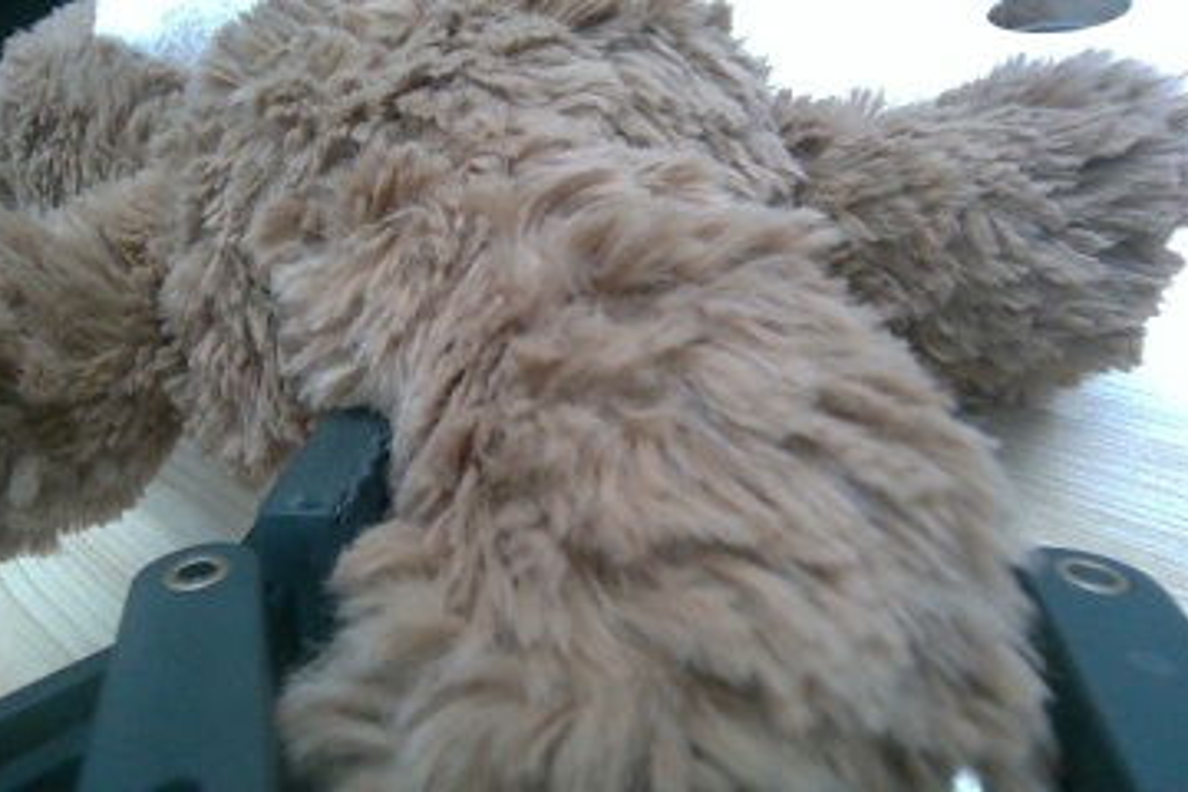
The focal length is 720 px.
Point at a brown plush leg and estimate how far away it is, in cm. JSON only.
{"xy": [1004, 189], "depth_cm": 12.0}
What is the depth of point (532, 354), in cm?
7.0
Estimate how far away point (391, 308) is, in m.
0.080
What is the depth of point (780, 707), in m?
0.055
